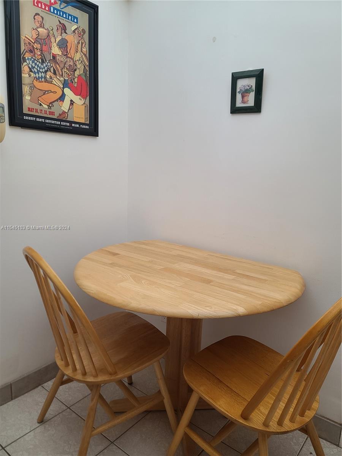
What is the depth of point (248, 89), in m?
1.466
